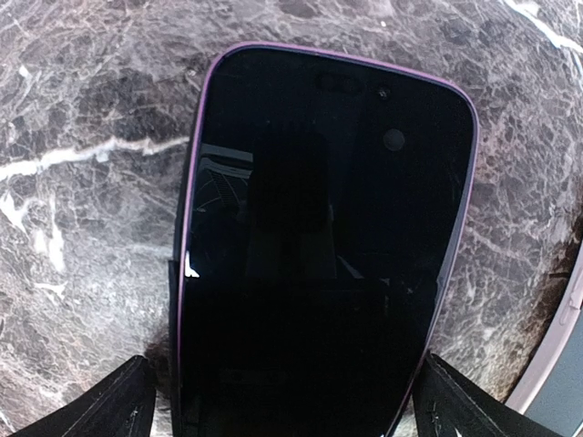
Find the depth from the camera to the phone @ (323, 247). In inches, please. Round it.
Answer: 3 inches.
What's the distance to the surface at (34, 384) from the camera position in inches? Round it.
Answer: 4 inches.
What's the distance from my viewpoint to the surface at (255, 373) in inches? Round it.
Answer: 3 inches.
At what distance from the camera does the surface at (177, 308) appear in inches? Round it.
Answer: 3 inches.
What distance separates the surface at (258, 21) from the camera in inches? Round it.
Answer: 3 inches.
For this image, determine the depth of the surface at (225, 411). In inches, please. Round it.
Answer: 3 inches.
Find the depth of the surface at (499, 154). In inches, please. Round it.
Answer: 3 inches.
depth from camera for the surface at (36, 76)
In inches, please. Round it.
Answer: 3 inches.
